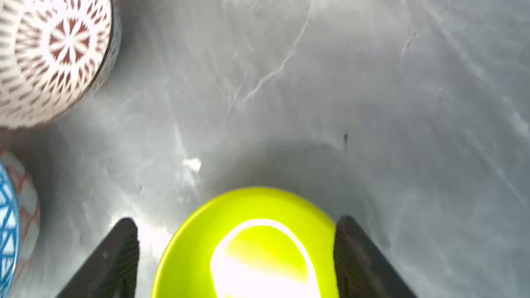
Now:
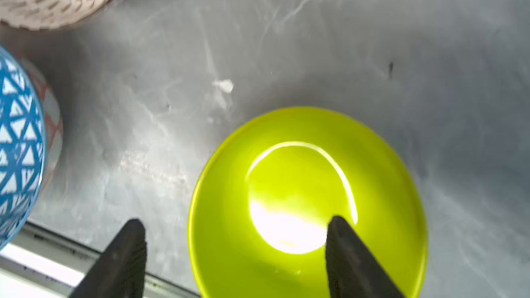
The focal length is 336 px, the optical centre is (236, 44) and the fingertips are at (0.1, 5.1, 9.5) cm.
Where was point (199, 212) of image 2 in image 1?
[162, 295]
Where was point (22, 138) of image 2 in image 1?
[4, 226]
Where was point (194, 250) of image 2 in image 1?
out of view
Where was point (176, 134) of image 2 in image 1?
[149, 214]
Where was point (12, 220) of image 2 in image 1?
out of view
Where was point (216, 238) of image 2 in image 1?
out of view
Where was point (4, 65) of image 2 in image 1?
out of view
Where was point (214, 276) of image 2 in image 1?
out of view
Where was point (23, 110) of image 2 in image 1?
[6, 199]
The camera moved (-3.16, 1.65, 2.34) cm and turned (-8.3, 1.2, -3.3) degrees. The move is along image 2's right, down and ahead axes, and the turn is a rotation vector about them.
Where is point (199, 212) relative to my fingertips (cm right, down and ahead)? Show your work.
Match in image 1: (162, 295)
Lens distortion: small
Corrected for the turn = (162, 295) rotated by (8.3, -1.2, 3.3) degrees = (150, 223)
Parallax in x = 150 - 199 = -49 px
Pixels from centre = 150 - 236 = -86 px
Depth = (focal length * move right - pixels from centre * move ahead) / parallax = (336 * (-3.16) - (-86) * 2.34) / (-49) = (-1061.76 - (-201.24)) / (-49) = -860.52 / (-49) = 17.6 cm
Right of the camera ~ -1.9 cm
Down from the camera ~ 8.1 cm
From the fingertips = (right, down, depth) - fingertips = (-1.9, 8.1, 17.6) - (0.1, 5.1, 9.5) = (-2.0, 3.0, 8.1) cm
Between the fingers? no
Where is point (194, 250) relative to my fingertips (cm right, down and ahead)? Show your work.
Match in image 1: out of view, so can't triangulate
Depth by eye ~ 17.4 cm
Right of the camera ~ -2.2 cm
Down from the camera ~ 9.9 cm
From the fingertips = (right, down, depth) - fingertips = (-2.2, 9.9, 17.4) - (0.1, 5.1, 9.5) = (-2.3, 4.8, 7.9) cm
Between the fingers? no
